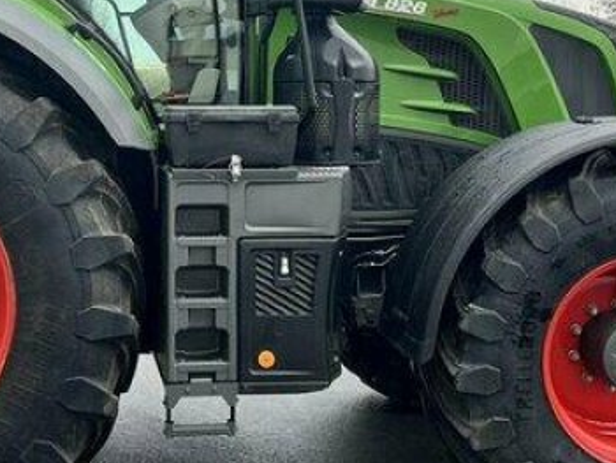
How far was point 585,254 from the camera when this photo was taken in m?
3.25

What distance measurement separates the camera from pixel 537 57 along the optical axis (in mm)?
3868

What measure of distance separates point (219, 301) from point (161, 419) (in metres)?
1.68

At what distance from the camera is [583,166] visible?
334 centimetres

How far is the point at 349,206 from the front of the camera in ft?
10.7

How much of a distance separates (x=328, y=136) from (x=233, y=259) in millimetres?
575

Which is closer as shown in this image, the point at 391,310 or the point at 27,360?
the point at 27,360

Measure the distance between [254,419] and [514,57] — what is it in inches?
75.4

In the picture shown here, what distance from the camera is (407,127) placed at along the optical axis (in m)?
3.87

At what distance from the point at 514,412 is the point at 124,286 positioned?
1.23 meters

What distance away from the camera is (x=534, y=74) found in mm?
3872

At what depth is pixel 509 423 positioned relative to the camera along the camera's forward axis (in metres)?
3.18

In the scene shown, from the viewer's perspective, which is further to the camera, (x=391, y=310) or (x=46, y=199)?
(x=391, y=310)

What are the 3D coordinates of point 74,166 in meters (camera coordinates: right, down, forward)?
(-0.64, -0.18, 2.77)

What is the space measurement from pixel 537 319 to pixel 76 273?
4.58 ft

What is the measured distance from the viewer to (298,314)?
123 inches

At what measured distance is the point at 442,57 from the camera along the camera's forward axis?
3.90 meters

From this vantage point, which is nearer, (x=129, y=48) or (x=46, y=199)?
(x=46, y=199)

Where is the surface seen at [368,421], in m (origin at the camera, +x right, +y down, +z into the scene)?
(0.25, 0.82, 4.63)

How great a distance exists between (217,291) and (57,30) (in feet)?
2.97

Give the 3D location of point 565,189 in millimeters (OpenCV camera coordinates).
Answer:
(799, -139, 3309)
